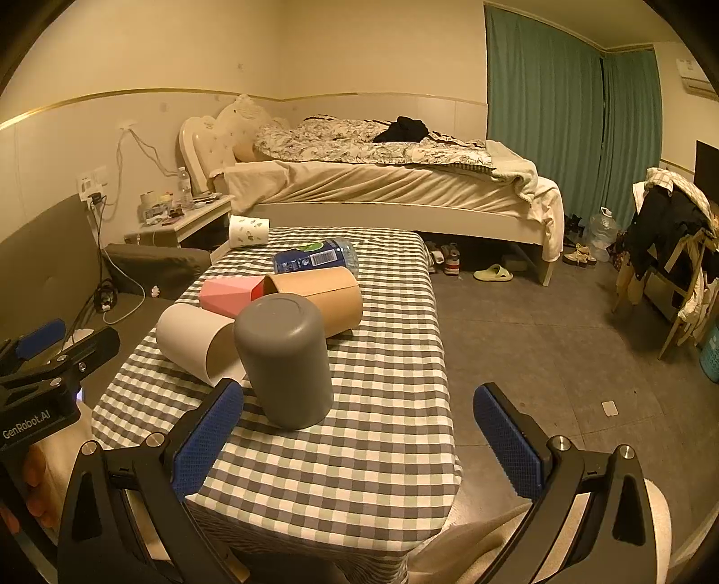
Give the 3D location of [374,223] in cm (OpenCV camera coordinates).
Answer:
(7.4, -38.1, 131.6)

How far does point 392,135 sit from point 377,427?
1829 mm

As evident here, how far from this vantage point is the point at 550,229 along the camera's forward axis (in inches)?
45.35

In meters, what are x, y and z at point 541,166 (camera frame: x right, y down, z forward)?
(1.933, -1.441, 2.219)

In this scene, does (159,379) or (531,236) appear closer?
(159,379)

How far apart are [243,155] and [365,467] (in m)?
1.845

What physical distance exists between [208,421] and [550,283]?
180.0cm

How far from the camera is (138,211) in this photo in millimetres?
973

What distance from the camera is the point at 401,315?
1.139ft

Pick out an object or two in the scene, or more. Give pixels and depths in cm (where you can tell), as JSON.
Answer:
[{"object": "tan cup", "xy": [321, 300]}, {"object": "pink box", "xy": [225, 294], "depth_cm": 30.0}, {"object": "blue-labelled bottle", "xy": [315, 258], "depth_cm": 35.4}, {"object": "table", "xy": [369, 454], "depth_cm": 19.8}, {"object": "patterned paper cup", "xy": [248, 232], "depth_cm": 49.8}, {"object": "white cup", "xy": [196, 342], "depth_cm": 21.7}]

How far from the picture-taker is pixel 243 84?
154.4 centimetres

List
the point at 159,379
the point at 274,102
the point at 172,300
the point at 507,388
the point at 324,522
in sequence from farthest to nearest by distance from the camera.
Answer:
the point at 274,102 > the point at 507,388 > the point at 172,300 > the point at 159,379 > the point at 324,522

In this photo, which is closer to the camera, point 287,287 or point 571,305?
point 287,287

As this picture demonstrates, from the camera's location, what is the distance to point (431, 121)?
2195 mm

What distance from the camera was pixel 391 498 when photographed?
0.165m

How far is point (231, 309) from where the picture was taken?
297mm

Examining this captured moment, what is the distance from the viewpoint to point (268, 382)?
7.18 inches

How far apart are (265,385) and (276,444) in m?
0.061
